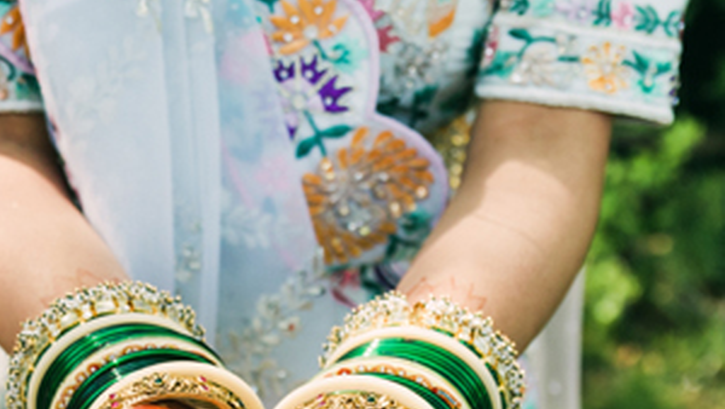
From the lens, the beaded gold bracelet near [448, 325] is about 27 inches away.
